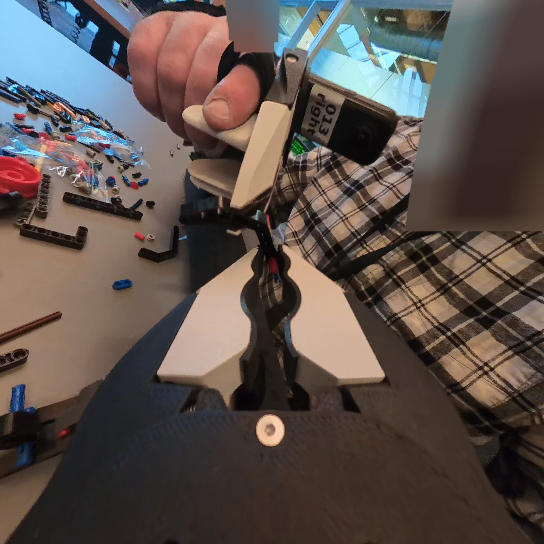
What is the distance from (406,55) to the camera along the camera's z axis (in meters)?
3.133

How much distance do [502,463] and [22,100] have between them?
608mm

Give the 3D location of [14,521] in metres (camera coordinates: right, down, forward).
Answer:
(-0.115, 0.112, 0.102)

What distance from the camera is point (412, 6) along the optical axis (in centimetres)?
231.1

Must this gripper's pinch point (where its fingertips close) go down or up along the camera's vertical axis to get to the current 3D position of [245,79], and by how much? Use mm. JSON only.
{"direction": "up", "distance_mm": 87}

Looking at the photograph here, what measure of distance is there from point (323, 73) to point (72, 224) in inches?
173.30

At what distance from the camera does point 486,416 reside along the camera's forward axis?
188mm

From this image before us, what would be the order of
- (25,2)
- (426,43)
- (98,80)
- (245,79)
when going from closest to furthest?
(245,79) → (98,80) → (25,2) → (426,43)

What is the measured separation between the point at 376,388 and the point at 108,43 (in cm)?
187.0

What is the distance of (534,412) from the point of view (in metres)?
0.172

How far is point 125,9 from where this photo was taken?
1407mm

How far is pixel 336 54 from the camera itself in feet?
10.004

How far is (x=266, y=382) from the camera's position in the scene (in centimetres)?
22.3

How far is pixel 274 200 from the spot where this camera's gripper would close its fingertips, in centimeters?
29.7

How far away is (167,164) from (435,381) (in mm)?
477

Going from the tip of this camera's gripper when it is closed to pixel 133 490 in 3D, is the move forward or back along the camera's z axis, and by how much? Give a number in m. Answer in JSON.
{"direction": "back", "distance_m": 0.110}

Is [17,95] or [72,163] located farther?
[17,95]

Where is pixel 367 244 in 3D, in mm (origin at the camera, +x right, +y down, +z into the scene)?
(116, -33, 278)

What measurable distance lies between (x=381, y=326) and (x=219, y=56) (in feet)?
0.570

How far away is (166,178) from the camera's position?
0.381m

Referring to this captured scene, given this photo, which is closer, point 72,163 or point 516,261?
point 516,261

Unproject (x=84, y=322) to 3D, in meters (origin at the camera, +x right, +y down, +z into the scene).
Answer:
(-0.140, 0.037, 0.170)

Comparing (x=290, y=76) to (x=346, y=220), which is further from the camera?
(x=346, y=220)

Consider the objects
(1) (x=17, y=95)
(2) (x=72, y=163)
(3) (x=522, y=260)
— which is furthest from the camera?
(1) (x=17, y=95)

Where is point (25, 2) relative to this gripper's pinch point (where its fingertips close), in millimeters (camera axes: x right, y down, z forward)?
(-2175, -2359, 1863)

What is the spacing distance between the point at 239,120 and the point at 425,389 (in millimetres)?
140

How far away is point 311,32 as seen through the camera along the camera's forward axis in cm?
397.1
